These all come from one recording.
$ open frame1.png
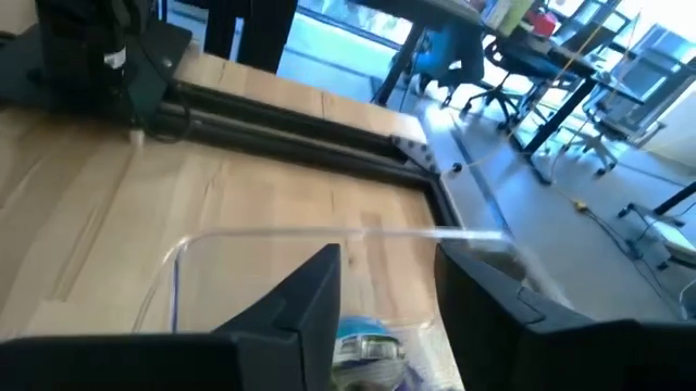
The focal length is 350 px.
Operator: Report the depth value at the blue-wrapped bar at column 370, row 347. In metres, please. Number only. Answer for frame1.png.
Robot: 0.24
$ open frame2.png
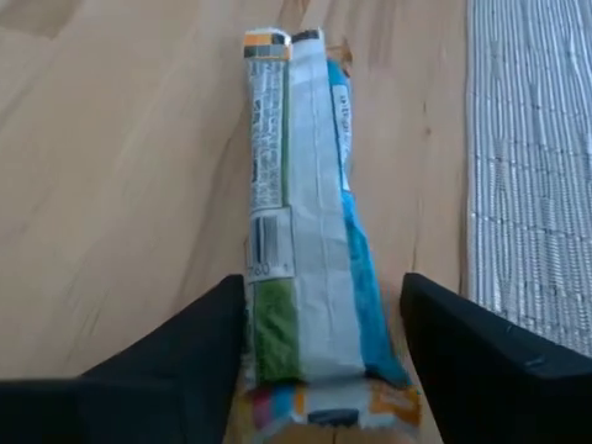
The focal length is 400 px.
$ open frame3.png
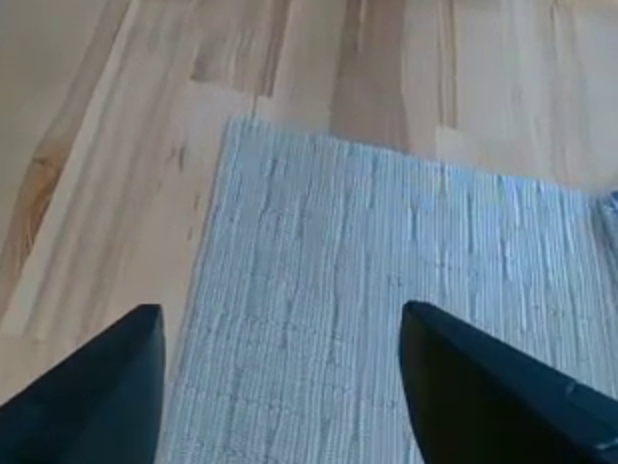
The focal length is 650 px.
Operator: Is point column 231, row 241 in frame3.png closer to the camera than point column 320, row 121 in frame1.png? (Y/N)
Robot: Y
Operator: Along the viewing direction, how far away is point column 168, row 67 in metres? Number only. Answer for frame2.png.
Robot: 0.14
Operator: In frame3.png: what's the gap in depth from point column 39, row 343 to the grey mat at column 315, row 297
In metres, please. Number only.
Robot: 0.04
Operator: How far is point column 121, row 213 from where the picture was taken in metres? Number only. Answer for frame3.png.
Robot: 0.28
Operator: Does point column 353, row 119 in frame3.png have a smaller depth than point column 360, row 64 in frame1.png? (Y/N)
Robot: Y
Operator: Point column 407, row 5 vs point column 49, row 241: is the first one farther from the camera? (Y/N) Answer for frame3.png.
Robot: Y
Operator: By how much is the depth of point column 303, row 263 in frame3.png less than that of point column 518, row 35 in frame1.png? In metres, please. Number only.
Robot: 1.65
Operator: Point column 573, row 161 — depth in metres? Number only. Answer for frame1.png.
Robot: 3.22
